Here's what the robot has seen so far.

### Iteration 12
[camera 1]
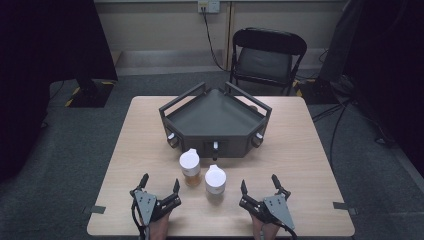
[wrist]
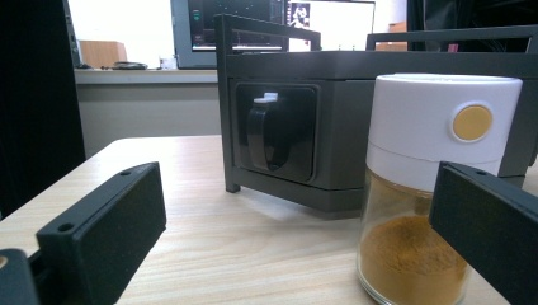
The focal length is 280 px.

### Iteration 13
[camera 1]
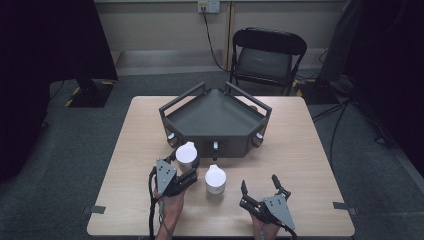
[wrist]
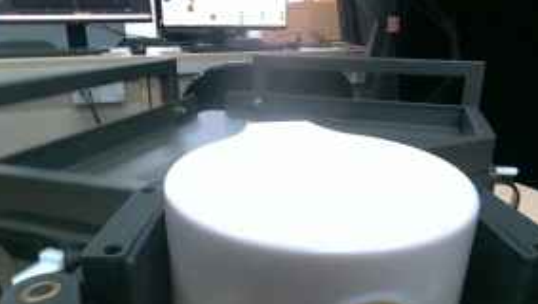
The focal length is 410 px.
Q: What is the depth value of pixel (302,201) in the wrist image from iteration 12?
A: 240mm.
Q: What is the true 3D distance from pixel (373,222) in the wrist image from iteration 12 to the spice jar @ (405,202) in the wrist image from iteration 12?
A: 22mm.
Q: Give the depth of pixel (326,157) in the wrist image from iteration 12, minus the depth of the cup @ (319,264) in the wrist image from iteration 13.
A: 156mm.
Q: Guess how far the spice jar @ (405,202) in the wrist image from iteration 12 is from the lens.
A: 128mm.
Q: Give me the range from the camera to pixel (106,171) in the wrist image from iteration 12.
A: 349mm.
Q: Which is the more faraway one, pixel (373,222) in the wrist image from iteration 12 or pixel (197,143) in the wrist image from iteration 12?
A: Pixel (197,143) in the wrist image from iteration 12.
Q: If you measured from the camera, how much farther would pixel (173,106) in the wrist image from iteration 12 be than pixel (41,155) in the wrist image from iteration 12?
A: 360mm.
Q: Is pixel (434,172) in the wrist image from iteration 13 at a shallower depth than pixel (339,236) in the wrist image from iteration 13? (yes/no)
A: No.
